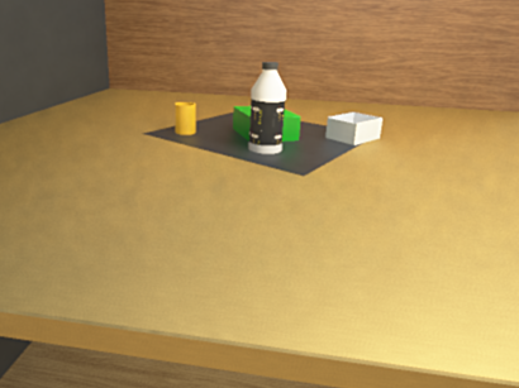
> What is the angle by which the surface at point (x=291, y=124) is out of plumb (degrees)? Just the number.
0
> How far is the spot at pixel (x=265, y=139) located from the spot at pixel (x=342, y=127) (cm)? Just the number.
20.4
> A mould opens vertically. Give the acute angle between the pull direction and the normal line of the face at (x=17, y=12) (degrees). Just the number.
90
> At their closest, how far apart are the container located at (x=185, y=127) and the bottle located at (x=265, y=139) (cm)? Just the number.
14.9
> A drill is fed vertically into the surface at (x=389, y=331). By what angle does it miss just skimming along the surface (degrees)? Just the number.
90
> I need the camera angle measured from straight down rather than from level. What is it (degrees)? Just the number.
67
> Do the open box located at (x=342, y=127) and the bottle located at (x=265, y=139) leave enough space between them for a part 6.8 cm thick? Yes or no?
Yes
